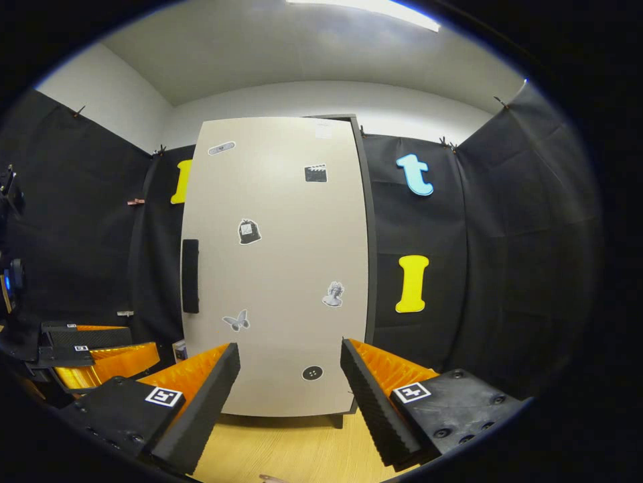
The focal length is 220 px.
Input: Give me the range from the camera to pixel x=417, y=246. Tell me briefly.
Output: Pixel x=417, y=246 sits 95.0 cm from the camera.
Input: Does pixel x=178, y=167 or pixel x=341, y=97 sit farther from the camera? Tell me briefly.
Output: Between pixel x=341, y=97 and pixel x=178, y=167, the one that lies farther from the camera is pixel x=341, y=97.
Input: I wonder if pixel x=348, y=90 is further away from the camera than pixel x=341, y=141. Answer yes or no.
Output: yes
